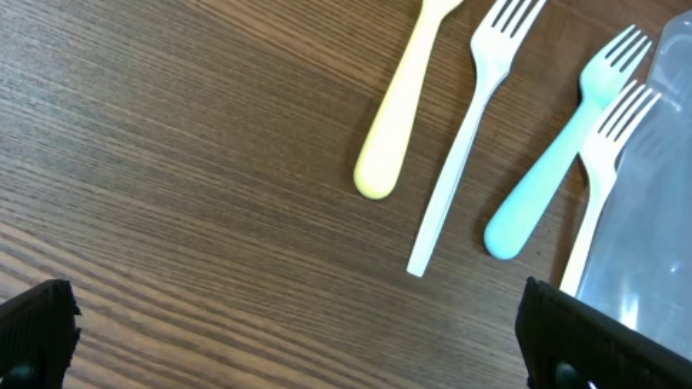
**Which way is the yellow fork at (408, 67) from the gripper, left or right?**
The yellow fork at (408, 67)? right.

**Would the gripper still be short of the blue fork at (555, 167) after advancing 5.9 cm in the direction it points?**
yes

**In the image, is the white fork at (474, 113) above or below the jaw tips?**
In the image, the white fork at (474, 113) is above the jaw tips.

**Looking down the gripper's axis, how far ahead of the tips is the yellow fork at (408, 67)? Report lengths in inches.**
The yellow fork at (408, 67) is 6.3 in ahead.

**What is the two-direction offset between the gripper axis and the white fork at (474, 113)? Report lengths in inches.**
Go 3.7 in to the right and 0.9 in down.

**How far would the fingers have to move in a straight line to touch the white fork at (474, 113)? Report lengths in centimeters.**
About 18.4 cm.

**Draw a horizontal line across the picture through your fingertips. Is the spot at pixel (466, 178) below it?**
No.

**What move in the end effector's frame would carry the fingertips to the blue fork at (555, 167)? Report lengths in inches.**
The TCP reaches the blue fork at (555, 167) after a tool-frame translation of 5.5 in to the right, 2.0 in down and 5.8 in forward.

